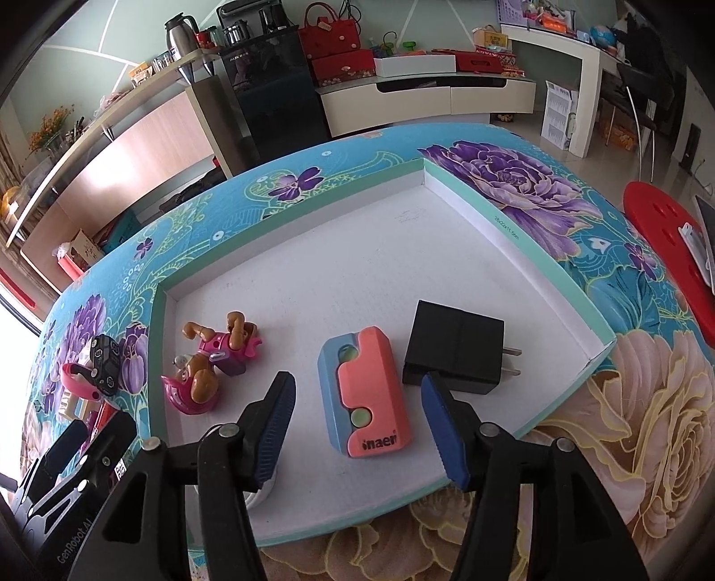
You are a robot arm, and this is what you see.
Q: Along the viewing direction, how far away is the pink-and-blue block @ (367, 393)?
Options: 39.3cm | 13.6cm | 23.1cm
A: 13.6cm
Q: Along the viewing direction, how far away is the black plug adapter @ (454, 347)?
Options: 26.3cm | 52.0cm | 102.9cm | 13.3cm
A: 13.3cm
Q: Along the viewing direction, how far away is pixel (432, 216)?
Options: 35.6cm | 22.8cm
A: 22.8cm
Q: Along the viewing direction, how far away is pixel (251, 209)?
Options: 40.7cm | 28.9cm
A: 28.9cm
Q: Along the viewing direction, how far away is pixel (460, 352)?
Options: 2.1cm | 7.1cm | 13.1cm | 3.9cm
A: 13.1cm
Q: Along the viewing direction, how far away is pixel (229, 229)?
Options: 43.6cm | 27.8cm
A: 27.8cm
